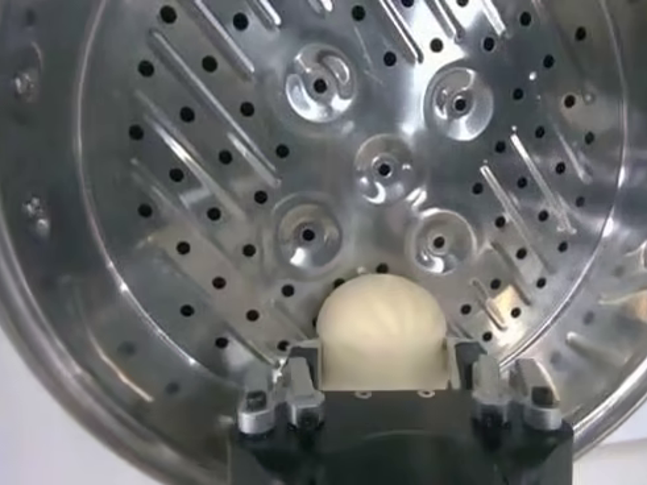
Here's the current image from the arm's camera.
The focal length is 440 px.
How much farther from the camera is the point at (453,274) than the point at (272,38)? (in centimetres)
Roughly 4.0 cm
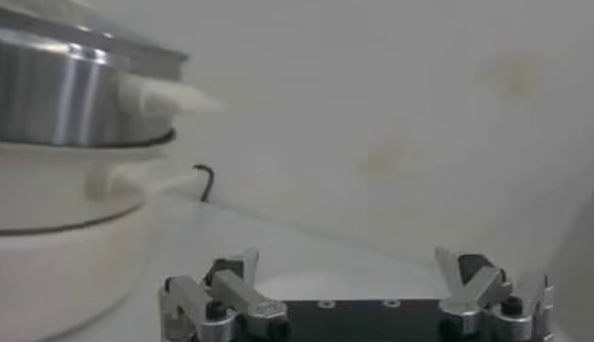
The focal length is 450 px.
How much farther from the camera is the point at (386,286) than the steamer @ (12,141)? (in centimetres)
Roughly 30.7 cm
